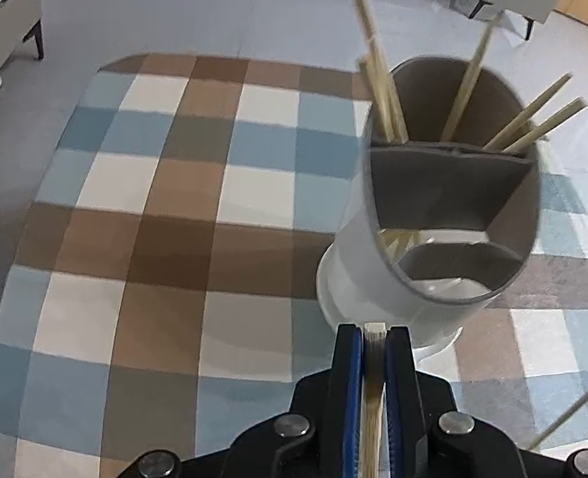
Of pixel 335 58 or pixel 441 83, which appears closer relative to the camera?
pixel 441 83

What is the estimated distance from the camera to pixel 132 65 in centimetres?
45.4

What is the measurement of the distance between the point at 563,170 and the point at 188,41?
3.339 feet

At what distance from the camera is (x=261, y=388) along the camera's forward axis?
0.908ft

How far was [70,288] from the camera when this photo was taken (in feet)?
0.965

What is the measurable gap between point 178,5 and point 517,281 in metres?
1.313

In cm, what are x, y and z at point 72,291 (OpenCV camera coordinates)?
(-16.7, 3.8, 29.4)

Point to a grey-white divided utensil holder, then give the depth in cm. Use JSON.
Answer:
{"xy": [365, 262], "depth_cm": 22.7}

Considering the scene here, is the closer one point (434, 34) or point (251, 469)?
point (251, 469)

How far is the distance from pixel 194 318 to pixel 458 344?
0.655 ft

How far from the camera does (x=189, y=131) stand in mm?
403

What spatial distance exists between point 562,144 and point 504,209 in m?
1.153

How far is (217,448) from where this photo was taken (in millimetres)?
249

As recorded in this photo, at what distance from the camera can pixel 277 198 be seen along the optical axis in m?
0.373

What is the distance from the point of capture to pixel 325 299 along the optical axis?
0.987 ft

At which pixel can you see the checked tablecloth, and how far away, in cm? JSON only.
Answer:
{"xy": [147, 248], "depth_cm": 32.5}

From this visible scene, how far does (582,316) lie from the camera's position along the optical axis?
0.345 m

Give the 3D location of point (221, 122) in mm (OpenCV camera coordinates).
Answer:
(-75, -114, 419)

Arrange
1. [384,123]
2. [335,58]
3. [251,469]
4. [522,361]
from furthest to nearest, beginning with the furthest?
[335,58] > [522,361] > [384,123] > [251,469]
